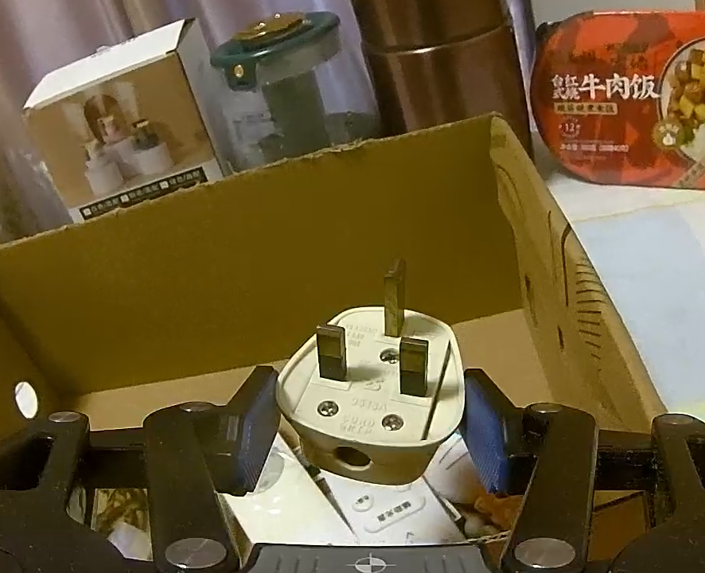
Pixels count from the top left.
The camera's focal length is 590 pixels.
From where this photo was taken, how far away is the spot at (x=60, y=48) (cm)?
Approximately 126.8 cm.
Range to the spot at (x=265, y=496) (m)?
Roughly 0.272 m.
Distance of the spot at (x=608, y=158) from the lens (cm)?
41.1 cm.
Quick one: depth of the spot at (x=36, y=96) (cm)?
Estimated at 39.3 cm.
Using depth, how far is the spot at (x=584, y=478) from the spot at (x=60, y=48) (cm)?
Straight line: 154.1 cm.
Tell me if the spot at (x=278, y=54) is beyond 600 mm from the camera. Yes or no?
no
